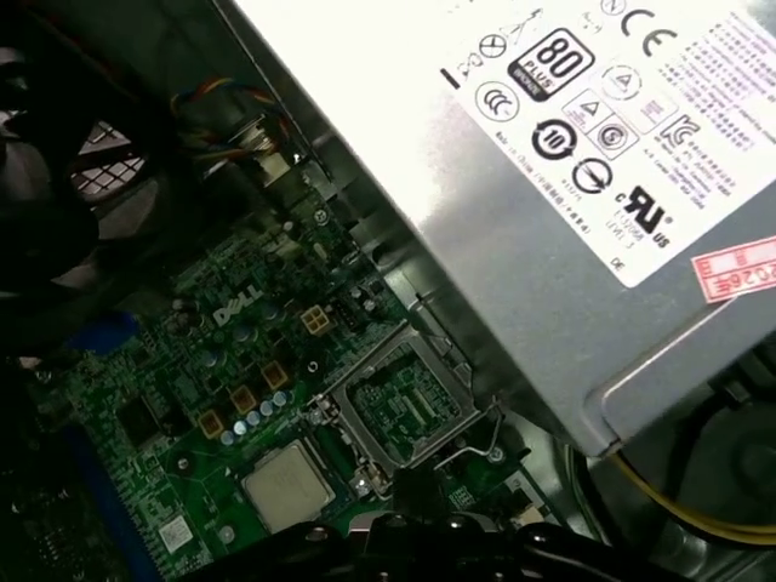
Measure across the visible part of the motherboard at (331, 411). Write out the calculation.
Actual size ≈ 16.4 cm
Edges: (143, 542), (443, 335)
Apparent size = √((443 − 143)² + (542 − 335)²) = 364 px
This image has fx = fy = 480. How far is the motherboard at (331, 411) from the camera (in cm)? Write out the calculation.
Distance from the camera = focal length × actual size ÷ apparent size = 480 × 16.4 ÷ 364 = 21.6 cm
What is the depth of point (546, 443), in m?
0.21
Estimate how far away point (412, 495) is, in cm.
13.2
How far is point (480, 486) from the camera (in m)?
0.20
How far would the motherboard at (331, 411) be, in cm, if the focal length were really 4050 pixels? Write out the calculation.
Distance from the camera = focal length × actual size ÷ apparent size = 4050 × 16.4 ÷ 364 = 182.5 cm
